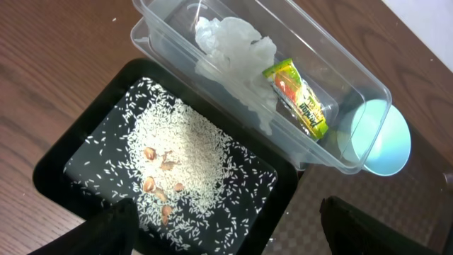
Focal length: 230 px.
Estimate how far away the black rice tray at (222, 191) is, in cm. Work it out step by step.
Physical size ≈ 28.5 cm
Edges: (80, 117), (267, 238)
Size in the image = √((267 − 80)² + (238 − 117)²) = 223 px
Distance from the camera = focal length × physical size / size in the image = 230 × 28.5 / 223 = 29.4 cm
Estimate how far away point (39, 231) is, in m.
0.261
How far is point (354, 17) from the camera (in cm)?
44.7
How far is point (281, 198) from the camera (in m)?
0.335
